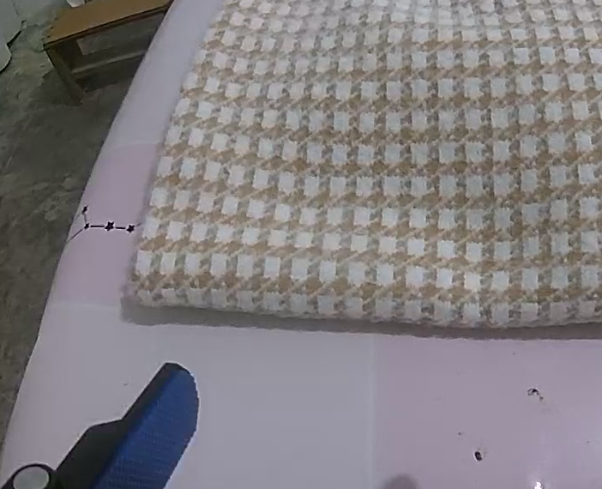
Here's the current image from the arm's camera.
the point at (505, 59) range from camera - 22 cm
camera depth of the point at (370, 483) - 18 cm
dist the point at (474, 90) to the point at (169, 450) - 20 cm
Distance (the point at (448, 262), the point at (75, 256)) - 18 cm
